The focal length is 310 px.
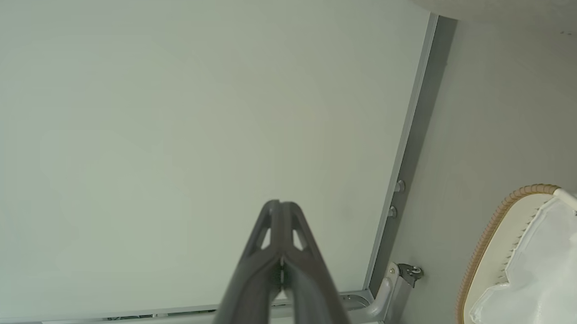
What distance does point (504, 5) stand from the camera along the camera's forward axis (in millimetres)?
264

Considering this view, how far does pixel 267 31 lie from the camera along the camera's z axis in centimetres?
65.3

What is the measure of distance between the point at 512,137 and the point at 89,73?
2.618ft

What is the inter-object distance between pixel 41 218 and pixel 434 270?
0.960 metres

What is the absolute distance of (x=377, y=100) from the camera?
0.736m

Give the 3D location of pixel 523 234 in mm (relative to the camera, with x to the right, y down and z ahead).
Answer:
(314, 96, 402)

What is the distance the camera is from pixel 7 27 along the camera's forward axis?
0.541 meters

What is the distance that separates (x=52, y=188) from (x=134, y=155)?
0.677 ft

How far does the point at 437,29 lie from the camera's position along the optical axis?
27.44 inches

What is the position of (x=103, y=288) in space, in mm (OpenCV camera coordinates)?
(-511, 346, 764)

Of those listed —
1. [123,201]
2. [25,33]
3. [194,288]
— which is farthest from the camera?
[194,288]

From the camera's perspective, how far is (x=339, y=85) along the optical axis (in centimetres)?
71.2

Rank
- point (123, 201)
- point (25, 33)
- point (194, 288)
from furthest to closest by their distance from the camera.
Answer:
point (194, 288) > point (123, 201) > point (25, 33)

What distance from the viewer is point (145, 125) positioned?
0.650 metres

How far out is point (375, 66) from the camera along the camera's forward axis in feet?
2.320

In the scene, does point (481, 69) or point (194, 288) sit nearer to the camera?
point (481, 69)

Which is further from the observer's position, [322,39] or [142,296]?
[142,296]

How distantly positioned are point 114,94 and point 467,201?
2.512 feet

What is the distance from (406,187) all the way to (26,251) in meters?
0.999

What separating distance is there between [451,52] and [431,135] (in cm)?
18.8

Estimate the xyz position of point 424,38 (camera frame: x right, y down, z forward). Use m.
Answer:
(0.287, -0.259, 0.697)

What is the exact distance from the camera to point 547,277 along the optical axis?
0.418 metres
